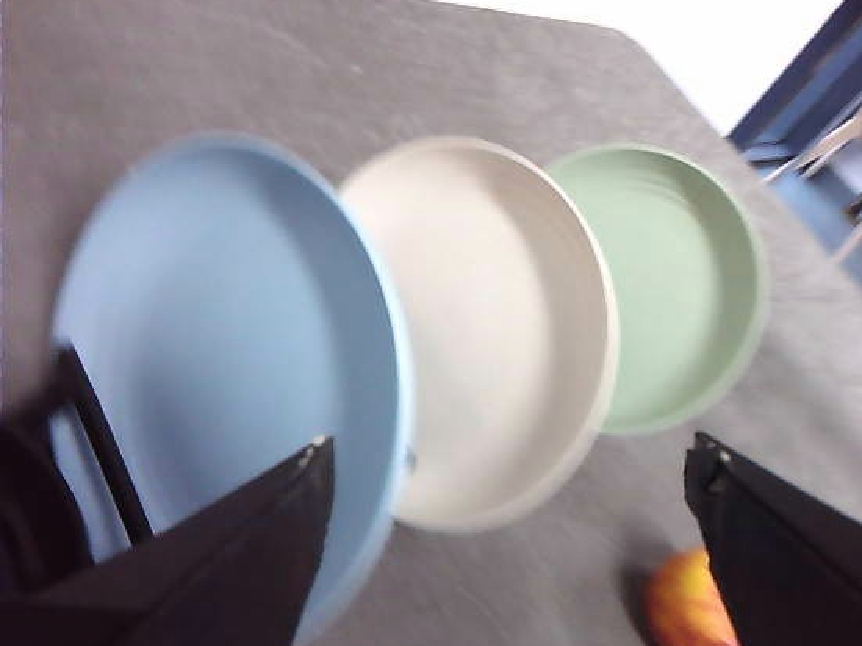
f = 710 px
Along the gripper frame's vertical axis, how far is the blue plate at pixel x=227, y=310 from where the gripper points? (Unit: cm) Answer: down: 3.4cm
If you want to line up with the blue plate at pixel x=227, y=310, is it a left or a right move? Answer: left
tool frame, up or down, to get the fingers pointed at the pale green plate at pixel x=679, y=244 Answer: down
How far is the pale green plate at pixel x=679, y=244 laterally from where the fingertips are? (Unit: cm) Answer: right: 11.6cm
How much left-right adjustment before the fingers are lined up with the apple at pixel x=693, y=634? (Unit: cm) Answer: right: 10.5cm
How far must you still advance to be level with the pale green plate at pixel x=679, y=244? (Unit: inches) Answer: 14.3in
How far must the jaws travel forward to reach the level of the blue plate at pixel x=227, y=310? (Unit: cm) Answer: 17.4cm
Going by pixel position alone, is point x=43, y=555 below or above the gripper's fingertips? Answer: below
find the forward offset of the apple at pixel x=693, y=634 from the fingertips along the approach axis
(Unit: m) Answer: 0.207m
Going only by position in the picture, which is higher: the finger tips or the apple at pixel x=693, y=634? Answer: the finger tips
